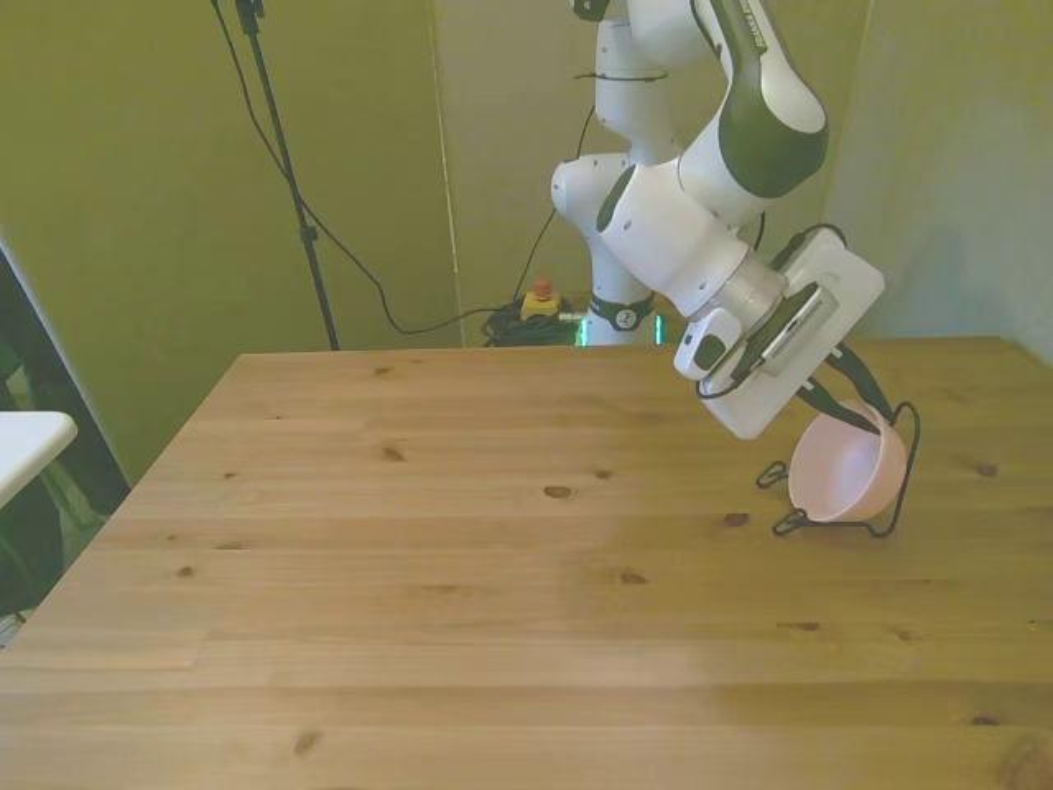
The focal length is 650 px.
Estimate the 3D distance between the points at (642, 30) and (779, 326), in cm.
35.3
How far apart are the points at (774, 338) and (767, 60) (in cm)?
24.1
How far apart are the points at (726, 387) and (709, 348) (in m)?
0.045
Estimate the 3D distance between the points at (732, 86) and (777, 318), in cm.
20.4
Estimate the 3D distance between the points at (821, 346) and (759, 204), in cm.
14.2
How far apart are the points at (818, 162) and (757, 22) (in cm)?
15.0
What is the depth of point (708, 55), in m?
0.697
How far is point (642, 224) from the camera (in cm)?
57.1
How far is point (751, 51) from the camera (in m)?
0.562
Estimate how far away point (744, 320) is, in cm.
58.0
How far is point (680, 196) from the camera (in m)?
0.582
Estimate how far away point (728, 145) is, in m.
0.550
